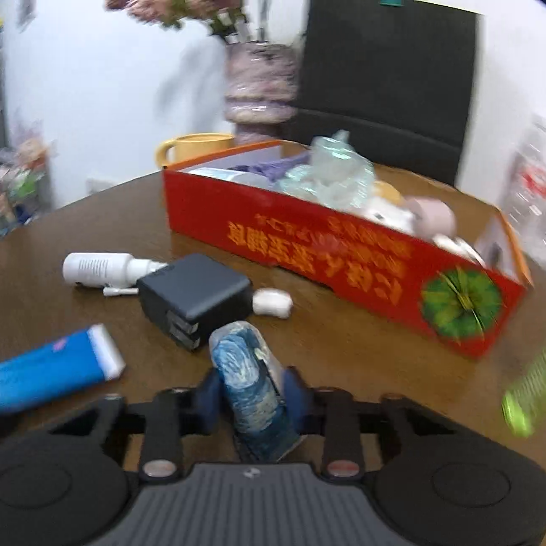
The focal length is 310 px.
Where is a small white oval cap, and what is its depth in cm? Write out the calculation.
Location: (272, 303)
Edges: (270, 315), (274, 288)
Size in pixels = sqrt((274 - 270)^2 + (315 - 288)^2) = 27 px
Real size ≈ 2.0 cm
Depth = focal length * real size / size in pixels = 310 * 2.0 / 27 = 23.0 cm
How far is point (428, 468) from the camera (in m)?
0.051
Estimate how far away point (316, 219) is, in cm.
23.6
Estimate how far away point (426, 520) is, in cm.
3.7
